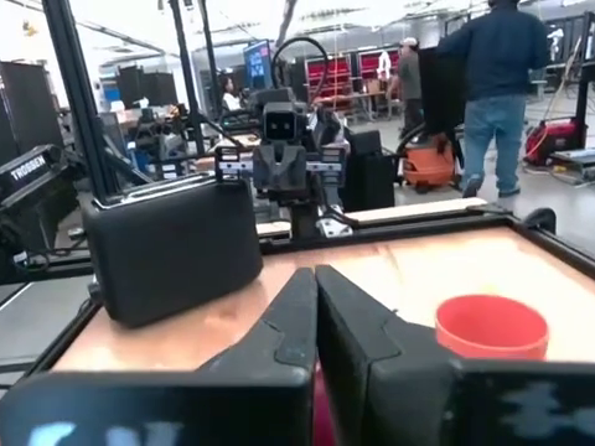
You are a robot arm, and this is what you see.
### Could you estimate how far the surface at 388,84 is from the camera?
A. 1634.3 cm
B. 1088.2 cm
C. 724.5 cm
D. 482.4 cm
D.

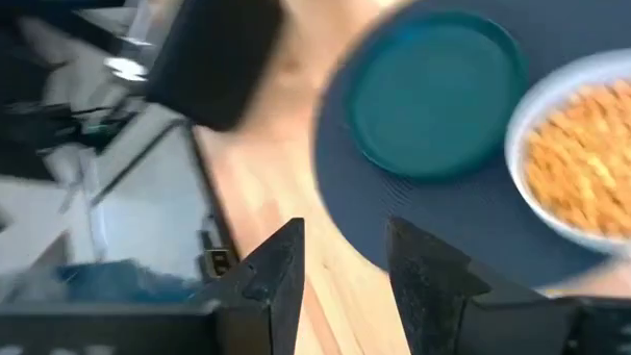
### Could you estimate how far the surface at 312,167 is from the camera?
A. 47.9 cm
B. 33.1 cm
A.

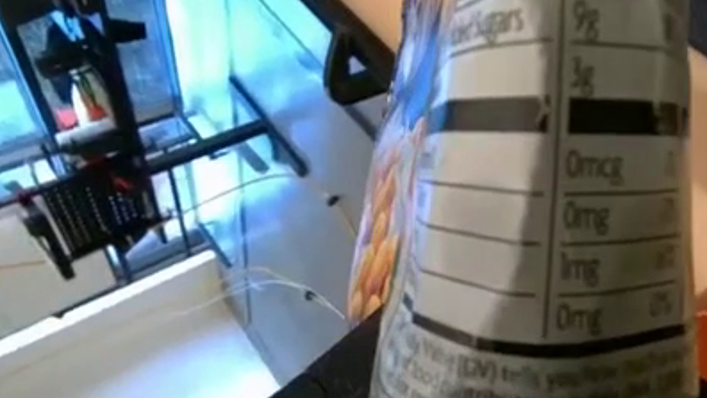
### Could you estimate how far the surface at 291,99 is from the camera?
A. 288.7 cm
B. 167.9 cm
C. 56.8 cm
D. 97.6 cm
A.

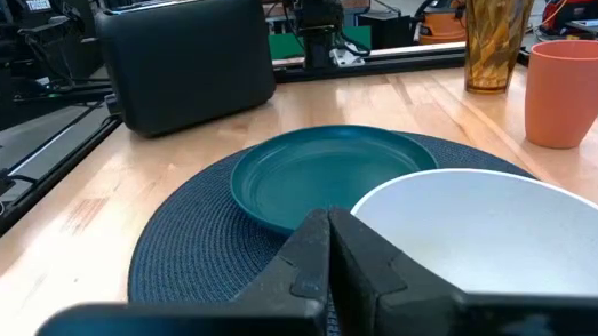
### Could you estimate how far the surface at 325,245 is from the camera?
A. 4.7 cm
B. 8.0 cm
B.

